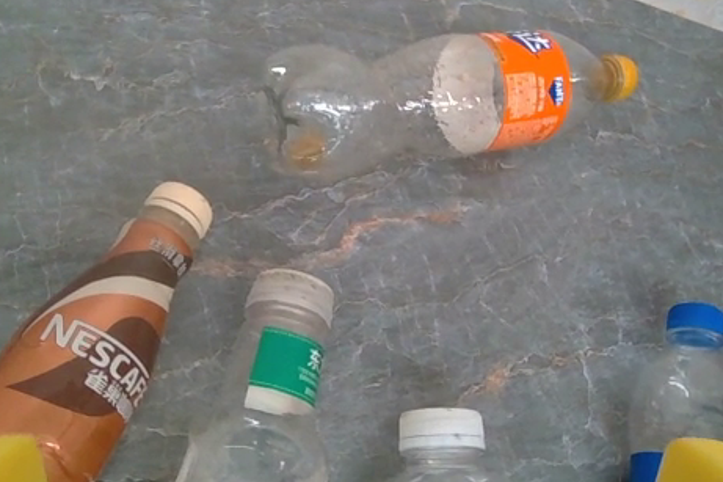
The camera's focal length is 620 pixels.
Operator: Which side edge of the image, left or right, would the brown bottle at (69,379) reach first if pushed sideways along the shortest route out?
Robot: left
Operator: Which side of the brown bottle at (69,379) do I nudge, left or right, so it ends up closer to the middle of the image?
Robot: left
